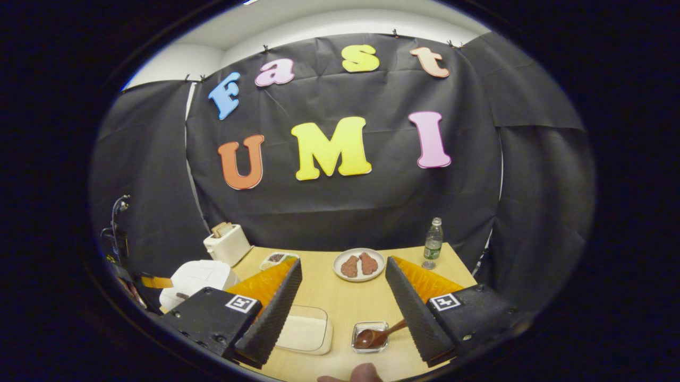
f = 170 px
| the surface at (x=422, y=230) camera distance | 78.4 centimetres. |
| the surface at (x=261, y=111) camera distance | 74.0 centimetres. |
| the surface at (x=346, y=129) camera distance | 75.1 centimetres. |
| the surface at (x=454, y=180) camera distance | 71.0 centimetres. |
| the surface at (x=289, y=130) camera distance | 77.3 centimetres. |
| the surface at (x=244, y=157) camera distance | 79.5 centimetres. |
